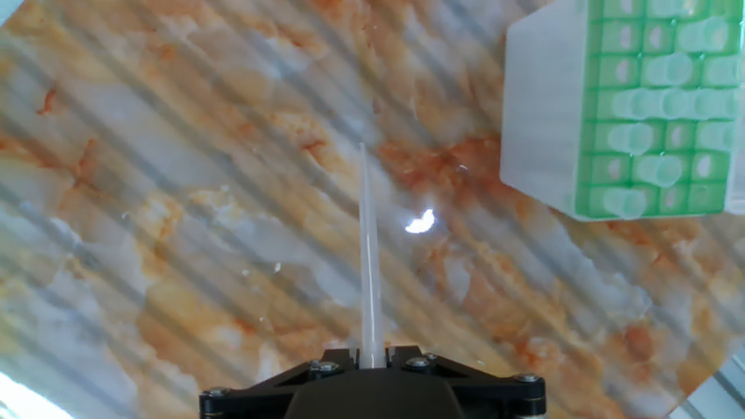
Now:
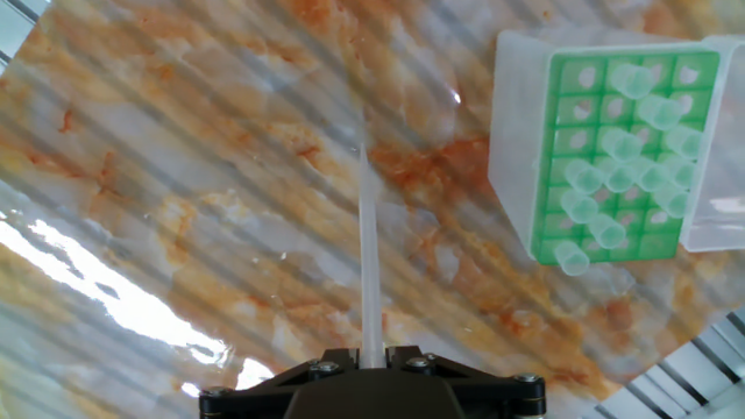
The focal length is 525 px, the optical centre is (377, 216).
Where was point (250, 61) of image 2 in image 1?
[258, 44]
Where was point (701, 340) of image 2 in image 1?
[723, 374]
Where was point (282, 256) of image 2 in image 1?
[276, 268]
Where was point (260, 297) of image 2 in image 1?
[246, 320]
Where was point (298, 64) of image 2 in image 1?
[308, 50]
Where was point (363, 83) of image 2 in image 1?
[374, 73]
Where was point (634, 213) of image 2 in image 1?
[681, 159]
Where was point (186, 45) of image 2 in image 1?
[192, 25]
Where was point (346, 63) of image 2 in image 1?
[357, 51]
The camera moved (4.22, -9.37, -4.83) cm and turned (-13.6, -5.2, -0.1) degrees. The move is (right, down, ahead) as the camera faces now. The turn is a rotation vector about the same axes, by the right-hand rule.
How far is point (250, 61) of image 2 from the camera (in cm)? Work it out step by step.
Same point in image 1: (258, 44)
Lens distortion: small
Without the rotation = (258, 44) rotated by (13.6, 5.2, 0.1) degrees = (297, -104)
Shift in y = -104 - 61 = -165 px
Pixels from centre = -104 - 216 = -320 px
Depth = (focal length × move down - pixels from centre × move ahead) / shift = (525 × (-9.37) - (-320) × (-4.83)) / (-165) = (-4919.25 - 1545.6) / (-165) = -6464.85 / (-165) = 39.2 cm
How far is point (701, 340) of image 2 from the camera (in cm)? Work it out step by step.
Same point in image 1: (723, 374)
Lens distortion: small
Without the rotation = (723, 374) rotated by (13.6, 5.2, 0.1) degrees = (778, 251)
Shift in y = 251 - 340 = -89 px
Pixels from centre = 251 - 216 = 35 px
Depth = (focal length × move down - pixels from centre × move ahead) / shift = (525 × (-9.37) - 35 × (-4.83)) / (-89) = (-4919.25 - (-169.05)) / (-89) = -4750.2 / (-89) = 53.4 cm
